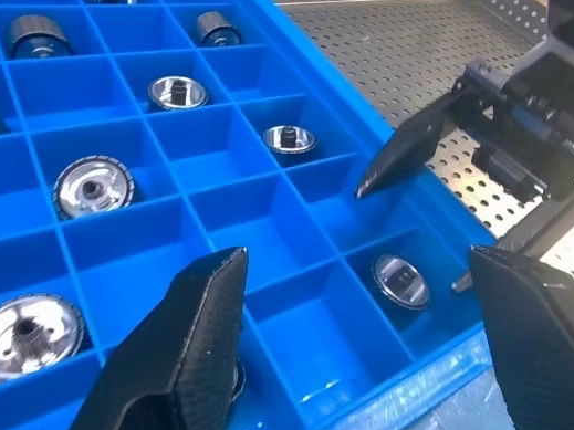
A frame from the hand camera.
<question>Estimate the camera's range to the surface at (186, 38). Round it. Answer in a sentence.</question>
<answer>The range from the camera to the surface at (186, 38) is 28 cm.</answer>
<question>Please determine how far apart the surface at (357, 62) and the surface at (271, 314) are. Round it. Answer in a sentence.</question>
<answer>A straight line from the surface at (357, 62) to the surface at (271, 314) would be 29 cm long.</answer>
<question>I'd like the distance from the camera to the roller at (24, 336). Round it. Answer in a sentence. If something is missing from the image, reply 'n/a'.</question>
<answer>The camera sees the roller at (24, 336) at a depth of 16 cm.</answer>
